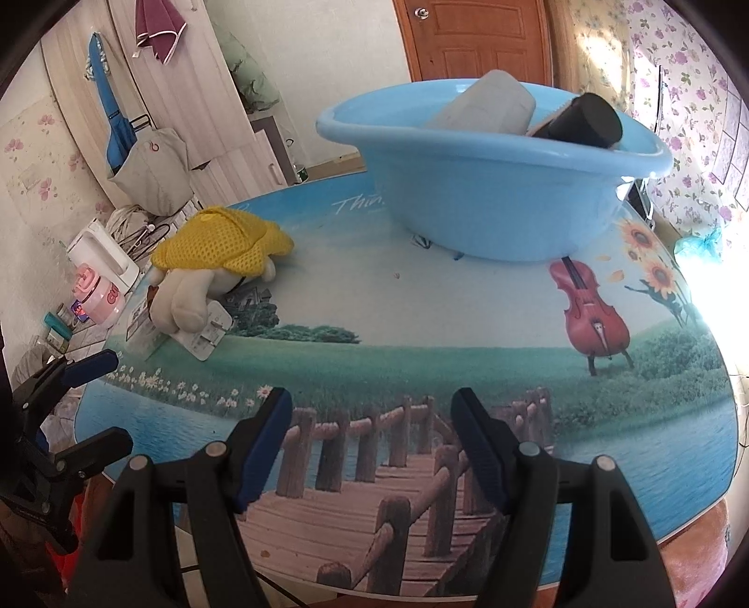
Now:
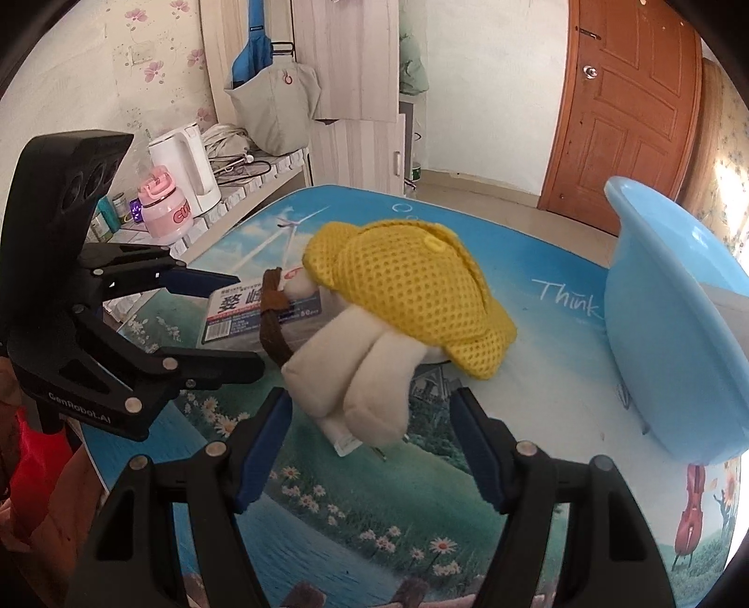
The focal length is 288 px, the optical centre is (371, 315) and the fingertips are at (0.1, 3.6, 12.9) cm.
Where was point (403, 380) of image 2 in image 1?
[196, 288]
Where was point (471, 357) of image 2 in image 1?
[238, 264]
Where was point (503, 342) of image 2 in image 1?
[263, 247]
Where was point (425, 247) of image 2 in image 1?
[200, 222]
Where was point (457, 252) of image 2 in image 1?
[221, 215]
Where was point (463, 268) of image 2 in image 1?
[224, 220]
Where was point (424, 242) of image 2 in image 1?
[200, 220]
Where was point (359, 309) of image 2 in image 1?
[177, 269]
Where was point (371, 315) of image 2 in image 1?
[182, 269]
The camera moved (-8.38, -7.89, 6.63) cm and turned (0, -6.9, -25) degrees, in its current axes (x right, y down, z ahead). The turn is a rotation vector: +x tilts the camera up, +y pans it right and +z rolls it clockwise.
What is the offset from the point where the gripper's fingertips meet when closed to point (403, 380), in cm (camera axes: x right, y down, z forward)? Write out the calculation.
Same point in image 1: (196, 288)
Lens distortion: too large to triangulate
Estimated depth ≈ 9.8 cm
Right of the camera = (x - centre x) * depth / focal length = (403 - 371) * 9.8 / 288 = 1.1 cm
Down from the camera = (y - centre y) * depth / focal length = (380 - 315) * 9.8 / 288 = 2.2 cm
From the fingertips = (right, down, depth) - fingertips = (1.1, 2.2, 9.8) - (0.1, 3.6, 12.9) = (1.0, -1.4, -3.1) cm
Would the fingertips close on that exact spot? no
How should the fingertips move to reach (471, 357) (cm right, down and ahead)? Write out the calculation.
Same point in image 1: (238, 264)
Lens distortion: too large to triangulate
Estimated depth ≈ 11.1 cm
Right of the camera ≈ 4.1 cm
Down from the camera ≈ 1.7 cm
From the fingertips = (right, down, depth) - fingertips = (4.1, 1.7, 11.1) - (0.1, 3.6, 12.9) = (4.0, -1.9, -1.8) cm
Would the fingertips close on that exact spot? no
